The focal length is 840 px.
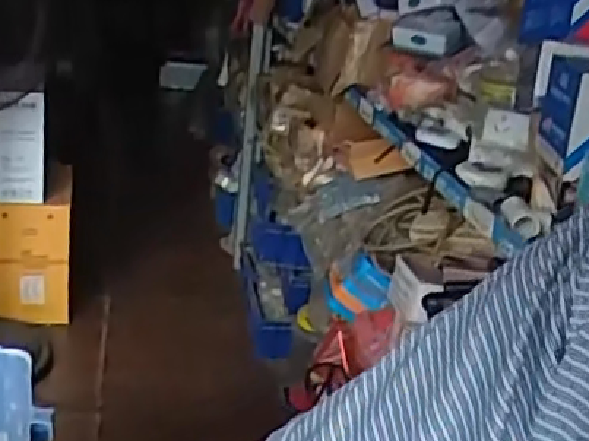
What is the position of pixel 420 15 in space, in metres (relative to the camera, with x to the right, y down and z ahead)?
(0.208, -0.340, 1.384)

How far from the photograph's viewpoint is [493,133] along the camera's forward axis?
3.355 feet

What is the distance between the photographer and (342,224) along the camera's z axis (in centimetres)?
151.0

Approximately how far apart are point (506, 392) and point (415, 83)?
106.5 cm

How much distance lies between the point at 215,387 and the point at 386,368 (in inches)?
72.29

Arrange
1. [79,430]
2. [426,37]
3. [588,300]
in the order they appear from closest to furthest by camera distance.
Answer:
[588,300]
[426,37]
[79,430]

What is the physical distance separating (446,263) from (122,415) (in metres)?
1.133

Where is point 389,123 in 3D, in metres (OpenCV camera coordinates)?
(0.149, -0.152, 1.310)

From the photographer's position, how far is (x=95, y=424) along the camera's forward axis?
1868 mm

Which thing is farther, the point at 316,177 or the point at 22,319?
the point at 22,319

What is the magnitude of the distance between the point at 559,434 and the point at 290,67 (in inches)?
91.23

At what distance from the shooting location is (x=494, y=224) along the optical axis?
2.899 feet

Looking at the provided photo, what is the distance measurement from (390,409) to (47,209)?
2.030 m

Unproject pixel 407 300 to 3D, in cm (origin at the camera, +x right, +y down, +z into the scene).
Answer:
(14.8, 10.5, 110.3)

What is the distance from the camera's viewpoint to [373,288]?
1.350 metres

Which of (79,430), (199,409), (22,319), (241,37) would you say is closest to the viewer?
(79,430)

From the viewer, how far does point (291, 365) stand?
6.809 feet

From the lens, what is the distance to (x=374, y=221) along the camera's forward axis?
1452mm

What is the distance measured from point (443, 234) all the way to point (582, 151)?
53.0cm

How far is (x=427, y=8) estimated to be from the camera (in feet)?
4.551

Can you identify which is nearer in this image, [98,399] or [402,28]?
[402,28]

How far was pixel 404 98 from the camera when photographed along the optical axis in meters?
1.323

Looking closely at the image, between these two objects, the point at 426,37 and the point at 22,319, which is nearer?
the point at 426,37
